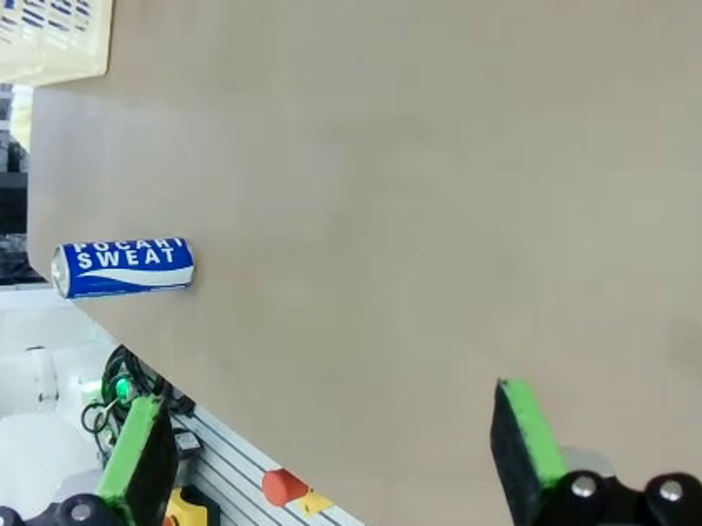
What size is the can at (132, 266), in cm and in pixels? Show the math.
Real span ≈ 12.5 cm
Edge pixels: (52, 271), (191, 264)
Span in the image = √((191 − 52)² + (271 − 264)²) = 139 px
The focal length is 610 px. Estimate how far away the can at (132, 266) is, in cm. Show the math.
Distance = focal length × real span ÷ span in the image = 610 × 12.5 ÷ 139 = 54.9 cm
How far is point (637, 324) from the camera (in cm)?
23.5
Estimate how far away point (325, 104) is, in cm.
41.2
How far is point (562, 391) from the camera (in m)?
0.27
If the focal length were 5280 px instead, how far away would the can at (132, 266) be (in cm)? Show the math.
Distance = focal length × real span ÷ span in the image = 5280 × 12.5 ÷ 139 = 474.8 cm
